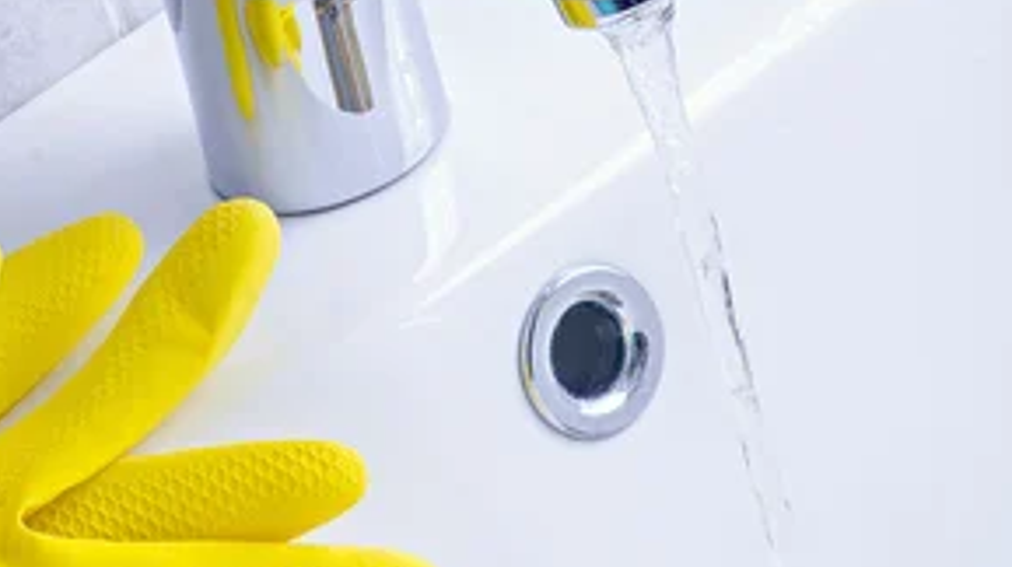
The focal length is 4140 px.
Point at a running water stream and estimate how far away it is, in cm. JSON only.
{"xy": [726, 341], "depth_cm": 76.2}
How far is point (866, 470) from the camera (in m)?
0.80
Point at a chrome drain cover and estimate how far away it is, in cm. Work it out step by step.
Location: (590, 351)
Endpoints: (583, 435), (600, 264)
Size in pixels = sqrt((600 - 583)**2 + (435 - 264)**2) = 172 px
True size ~ 3.2 cm
Distance from the camera = focal length * true size / size in pixels = 4140 * 3.2 / 172 = 77.0 cm
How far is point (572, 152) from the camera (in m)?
0.77
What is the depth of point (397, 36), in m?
0.75
